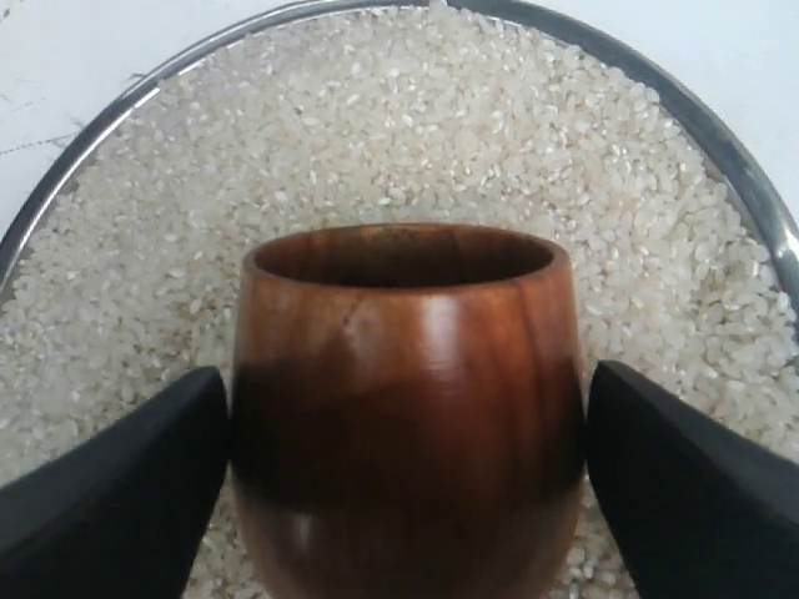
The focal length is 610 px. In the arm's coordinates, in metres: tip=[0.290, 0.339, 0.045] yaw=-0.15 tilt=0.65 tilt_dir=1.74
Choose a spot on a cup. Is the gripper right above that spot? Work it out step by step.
Cup: at (406, 376)
Where the gripper would land: (406, 447)
Gap right in the image: about 0.006 m
Gap up in the image: about 0.011 m
Image right, in the arm's axes = (cos(yaw), sin(yaw)) = (cos(-0.15), sin(-0.15)) = (0.989, -0.149)
Image up, in the arm's axes = (-sin(yaw), cos(yaw)) = (0.149, 0.989)
Move = gap right * image right + gap up * image up = 0.006 * (0.989, -0.149) + 0.011 * (0.149, 0.989) = (0.008, 0.010) m
Target = tip + move = (0.290, 0.339) + (0.008, 0.010) = (0.298, 0.349) m
Distance to move = sqrt(0.008^2 + 0.010^2) = 0.013 m
Lined up (within 0.02 m)? 0.013 < 0.02, so yes
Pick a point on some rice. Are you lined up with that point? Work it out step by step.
Rice: at (412, 125)
Where the gripper would land: (406, 447)
Gap right in the image: about -0.006 m
Gap up in the image: about 0.087 m
Image right, in the arm's axes = (cos(yaw), sin(yaw)) = (cos(-0.15), sin(-0.15)) = (0.989, -0.149)
Image up, in the arm's axes = (-sin(yaw), cos(yaw)) = (0.149, 0.989)
Move = gap right * image right + gap up * image up = -0.006 * (0.989, -0.149) + 0.087 * (0.149, 0.989) = (0.007, 0.087) m
Target = tip + move = (0.290, 0.339) + (0.007, 0.087) = (0.297, 0.426) m
Distance to move = sqrt(0.007^2 + 0.087^2) = 0.087 m
Lined up (within 0.02 m)? 0.087 >= 0.02, so no
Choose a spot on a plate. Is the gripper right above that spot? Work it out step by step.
Plate: at (75, 150)
Where the gripper would land: (406, 447)
Gap right in the image: about -0.119 m
Gap up in the image: about 0.091 m
Image right, in the arm's axes = (cos(yaw), sin(yaw)) = (cos(-0.15), sin(-0.15)) = (0.989, -0.149)
Image up, in the arm's axes = (-sin(yaw), cos(yaw)) = (0.149, 0.989)
Move = gap right * image right + gap up * image up = -0.119 * (0.989, -0.149) + 0.091 * (0.149, 0.989) = (-0.104, 0.108) m
Target = tip + move = (0.290, 0.339) + (-0.104, 0.108) = (0.186, 0.447) m
Distance to move = sqrt((-0.104)^2 + 0.108^2) = 0.150 m
Lined up (within 0.02 m)? 0.150 >= 0.02, so no
